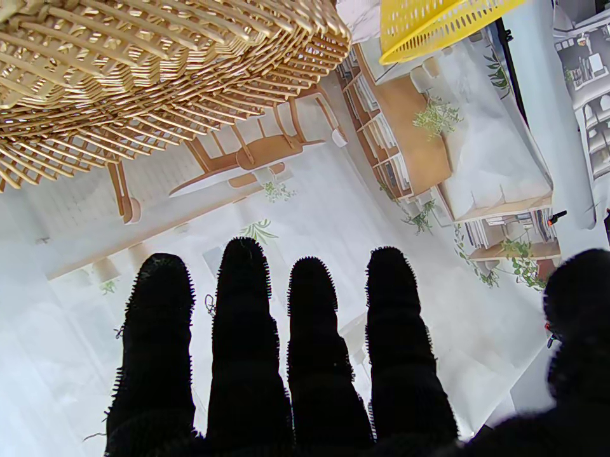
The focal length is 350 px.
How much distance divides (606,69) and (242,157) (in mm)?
2404

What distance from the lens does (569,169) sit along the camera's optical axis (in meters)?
1.753

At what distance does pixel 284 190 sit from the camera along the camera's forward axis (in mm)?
787

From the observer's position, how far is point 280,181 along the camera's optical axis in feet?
2.587

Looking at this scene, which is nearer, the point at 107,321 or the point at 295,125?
the point at 107,321

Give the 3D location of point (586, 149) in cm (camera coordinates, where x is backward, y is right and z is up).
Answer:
(-184.2, 157.5, 44.3)

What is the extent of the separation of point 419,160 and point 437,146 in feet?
0.286

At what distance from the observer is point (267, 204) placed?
755 millimetres

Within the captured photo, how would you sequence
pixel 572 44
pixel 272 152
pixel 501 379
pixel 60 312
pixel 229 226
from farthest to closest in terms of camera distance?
pixel 572 44
pixel 501 379
pixel 272 152
pixel 229 226
pixel 60 312

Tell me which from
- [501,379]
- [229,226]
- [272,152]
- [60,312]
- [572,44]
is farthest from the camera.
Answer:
[572,44]

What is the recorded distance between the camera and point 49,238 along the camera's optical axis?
23.26 inches

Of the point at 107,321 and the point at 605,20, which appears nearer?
the point at 107,321

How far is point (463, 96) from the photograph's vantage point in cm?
107.1

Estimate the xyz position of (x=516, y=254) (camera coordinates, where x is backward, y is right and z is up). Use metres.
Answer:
(-1.190, 0.755, -0.091)

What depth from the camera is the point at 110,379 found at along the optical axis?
0.591m

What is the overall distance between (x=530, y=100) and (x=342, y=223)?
1.246m

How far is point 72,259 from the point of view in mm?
599

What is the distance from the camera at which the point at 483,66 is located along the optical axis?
1.151 metres

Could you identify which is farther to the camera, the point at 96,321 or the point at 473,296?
the point at 473,296

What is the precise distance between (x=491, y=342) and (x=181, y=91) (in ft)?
3.626

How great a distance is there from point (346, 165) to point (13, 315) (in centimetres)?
73.5

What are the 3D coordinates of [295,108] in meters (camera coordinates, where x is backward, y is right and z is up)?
(-0.871, -0.021, 0.300)

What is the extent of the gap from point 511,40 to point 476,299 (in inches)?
38.59
